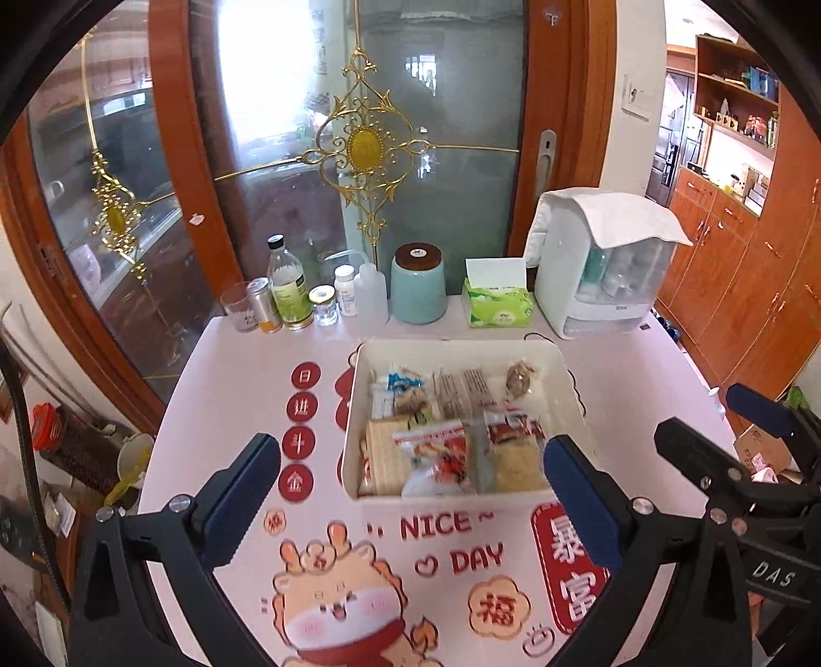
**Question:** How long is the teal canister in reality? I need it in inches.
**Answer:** 6.1 in

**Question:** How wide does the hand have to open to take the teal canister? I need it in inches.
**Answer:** 3.9 in

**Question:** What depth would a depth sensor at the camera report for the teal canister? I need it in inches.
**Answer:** 21.3 in

